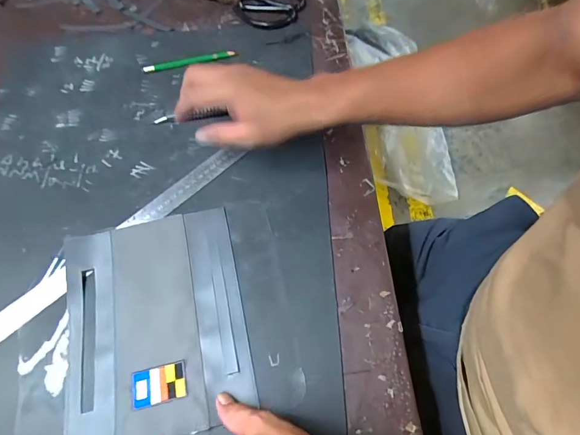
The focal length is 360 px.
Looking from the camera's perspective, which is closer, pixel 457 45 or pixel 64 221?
pixel 457 45

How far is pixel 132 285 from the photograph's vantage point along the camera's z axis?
377 millimetres

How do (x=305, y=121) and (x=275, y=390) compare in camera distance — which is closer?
(x=275, y=390)

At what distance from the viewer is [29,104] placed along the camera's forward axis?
52.6 centimetres

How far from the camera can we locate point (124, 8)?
0.640m

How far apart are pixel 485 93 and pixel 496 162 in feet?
3.778

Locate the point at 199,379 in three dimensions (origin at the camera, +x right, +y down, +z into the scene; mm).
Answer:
(-85, 152, 336)

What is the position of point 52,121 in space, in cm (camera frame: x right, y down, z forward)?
(-33.3, -13.5, 50.6)

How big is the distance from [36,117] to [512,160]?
1.452 metres

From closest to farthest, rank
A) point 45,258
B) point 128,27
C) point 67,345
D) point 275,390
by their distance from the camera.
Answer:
point 275,390, point 67,345, point 45,258, point 128,27

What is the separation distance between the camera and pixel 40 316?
1.225 feet

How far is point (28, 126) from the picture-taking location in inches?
19.86

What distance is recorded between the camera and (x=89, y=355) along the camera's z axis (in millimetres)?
356

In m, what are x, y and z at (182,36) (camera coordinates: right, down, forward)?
(-0.173, -0.291, 0.580)

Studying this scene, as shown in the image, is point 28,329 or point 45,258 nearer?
point 28,329

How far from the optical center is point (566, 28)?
305 millimetres

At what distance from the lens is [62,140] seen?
488 mm

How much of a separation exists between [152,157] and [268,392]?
1.046ft

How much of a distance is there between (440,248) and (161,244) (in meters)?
0.358

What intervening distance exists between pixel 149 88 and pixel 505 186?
4.276 feet

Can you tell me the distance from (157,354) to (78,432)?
3.56 inches

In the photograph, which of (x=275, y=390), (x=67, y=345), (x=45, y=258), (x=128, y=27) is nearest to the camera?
(x=275, y=390)

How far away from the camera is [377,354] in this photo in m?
0.342
